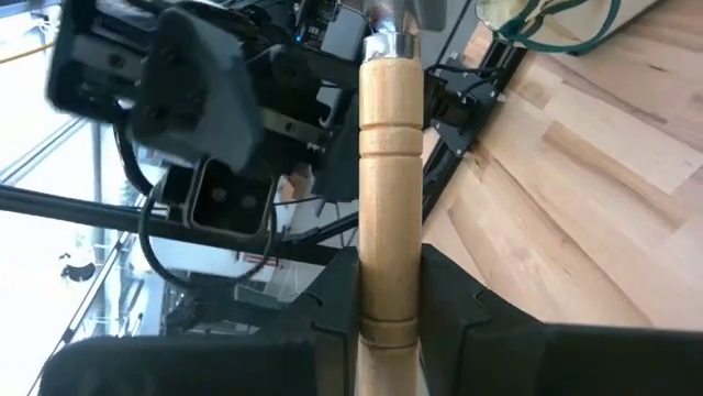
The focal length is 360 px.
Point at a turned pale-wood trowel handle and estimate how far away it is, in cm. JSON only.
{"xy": [391, 81], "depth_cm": 8.5}
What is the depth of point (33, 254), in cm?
347.1
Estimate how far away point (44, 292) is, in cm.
350.7
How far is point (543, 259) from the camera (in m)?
0.44
